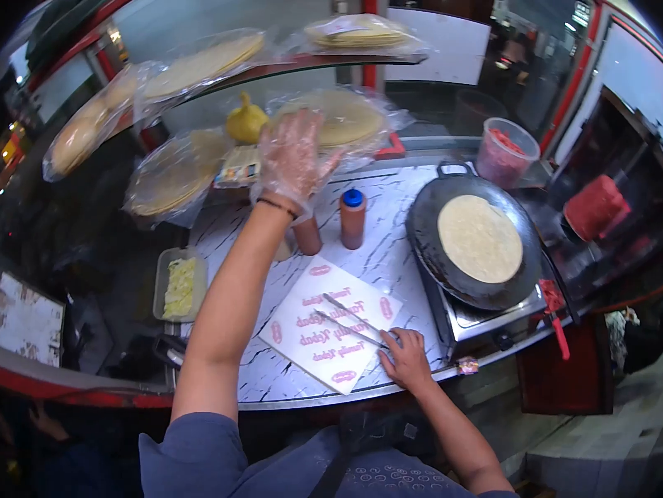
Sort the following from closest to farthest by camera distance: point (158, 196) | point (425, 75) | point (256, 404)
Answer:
point (158, 196) < point (256, 404) < point (425, 75)

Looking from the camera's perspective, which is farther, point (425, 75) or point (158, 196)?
point (425, 75)

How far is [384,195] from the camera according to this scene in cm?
73.8

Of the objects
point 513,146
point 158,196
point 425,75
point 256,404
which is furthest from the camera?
point 513,146

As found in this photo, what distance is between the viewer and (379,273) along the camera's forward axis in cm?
62.8

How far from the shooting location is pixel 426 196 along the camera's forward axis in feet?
1.77

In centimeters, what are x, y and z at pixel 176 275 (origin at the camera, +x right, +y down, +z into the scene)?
(-44.0, 7.1, 62.5)

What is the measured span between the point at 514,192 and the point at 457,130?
349 millimetres

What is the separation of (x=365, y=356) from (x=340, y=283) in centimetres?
18.9

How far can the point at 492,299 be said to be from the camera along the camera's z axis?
421mm

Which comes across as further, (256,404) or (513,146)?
(513,146)

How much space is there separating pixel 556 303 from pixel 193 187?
3.002 feet

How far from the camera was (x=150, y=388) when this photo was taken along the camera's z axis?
0.41m

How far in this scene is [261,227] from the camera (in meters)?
0.34

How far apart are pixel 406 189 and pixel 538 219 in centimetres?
52.1

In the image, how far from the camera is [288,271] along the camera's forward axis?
0.65 meters

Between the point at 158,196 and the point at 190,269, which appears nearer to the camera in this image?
the point at 158,196

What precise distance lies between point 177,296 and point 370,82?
0.75 m

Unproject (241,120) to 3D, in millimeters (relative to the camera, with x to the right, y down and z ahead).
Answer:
(-191, -275, 471)

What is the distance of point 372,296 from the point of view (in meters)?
0.60

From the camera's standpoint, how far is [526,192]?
26.60 inches

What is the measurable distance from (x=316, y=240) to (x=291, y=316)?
0.19 metres

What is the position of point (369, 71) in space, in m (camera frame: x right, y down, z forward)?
(0.095, -0.452, 0.529)
